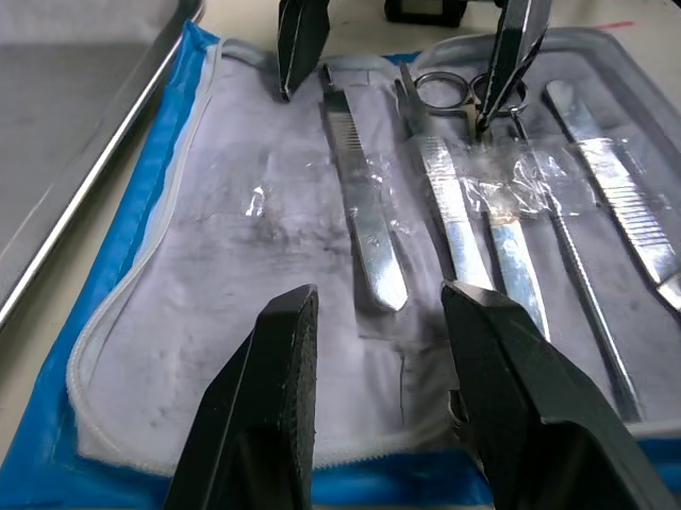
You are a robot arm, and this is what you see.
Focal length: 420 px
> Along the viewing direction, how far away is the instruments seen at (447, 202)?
Estimated at 12.7 centimeters.
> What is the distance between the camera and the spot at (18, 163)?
The spot at (18, 163) sits about 16.8 centimeters away.
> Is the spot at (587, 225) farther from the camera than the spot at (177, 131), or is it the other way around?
The spot at (177, 131), I'd say.
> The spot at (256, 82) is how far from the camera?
I'd say 16.8 centimeters.
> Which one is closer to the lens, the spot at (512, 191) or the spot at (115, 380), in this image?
The spot at (115, 380) is in front.
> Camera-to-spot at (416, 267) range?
Around 11.3 centimeters.
